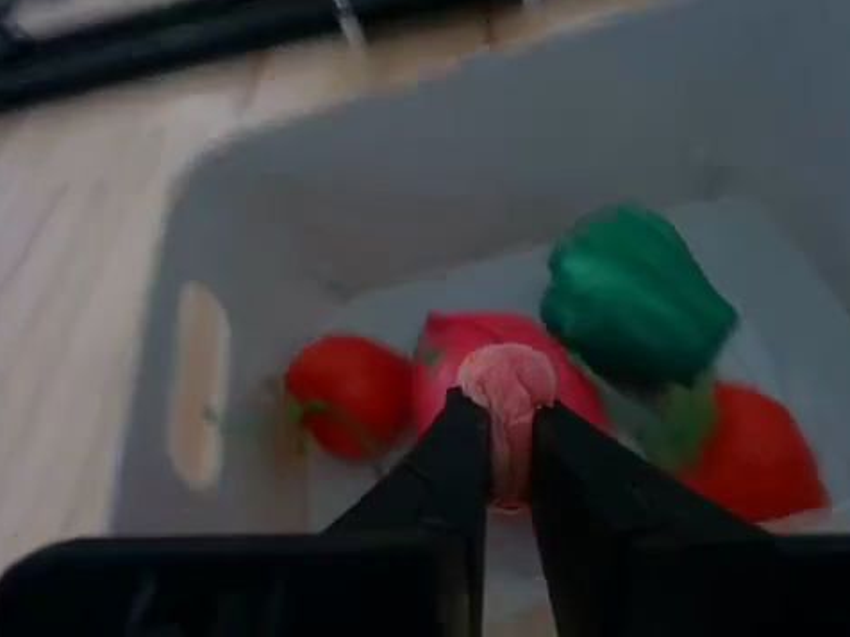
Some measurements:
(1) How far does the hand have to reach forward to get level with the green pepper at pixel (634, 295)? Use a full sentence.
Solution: Along the gripper's pointing direction, the green pepper at pixel (634, 295) lies ahead of the fingertips by 5.0 cm.
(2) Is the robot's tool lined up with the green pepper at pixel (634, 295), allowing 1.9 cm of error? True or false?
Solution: False.
